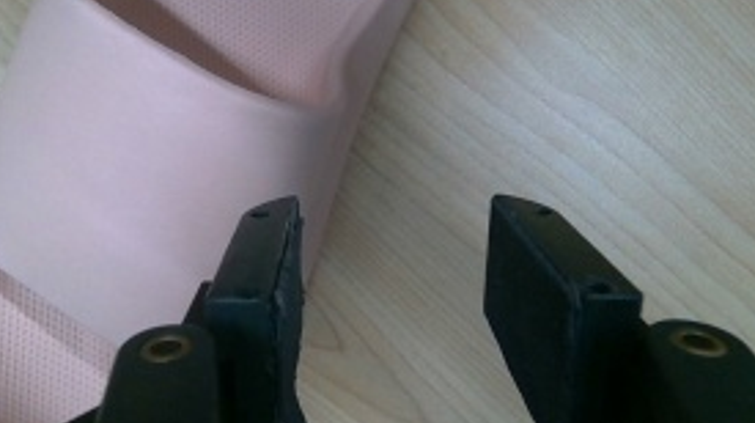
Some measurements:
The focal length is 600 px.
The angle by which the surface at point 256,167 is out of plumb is 57°.
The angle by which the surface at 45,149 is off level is 29°.
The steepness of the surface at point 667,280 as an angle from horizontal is 0°.
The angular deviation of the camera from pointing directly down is 8°.
